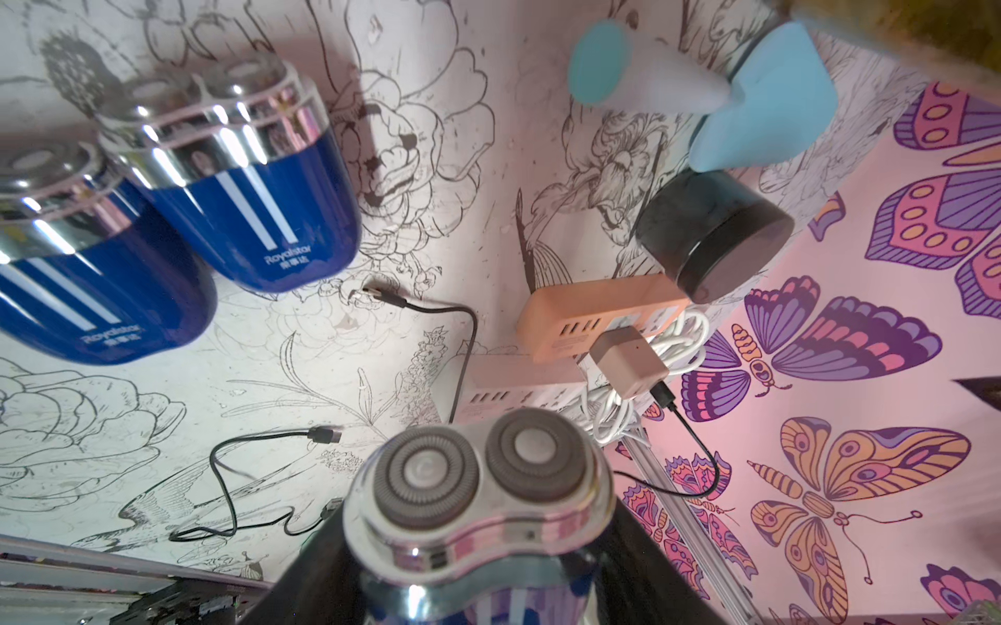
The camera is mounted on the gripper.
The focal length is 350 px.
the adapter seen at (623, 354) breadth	4 cm
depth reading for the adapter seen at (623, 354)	27 cm
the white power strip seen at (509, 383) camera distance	29 cm
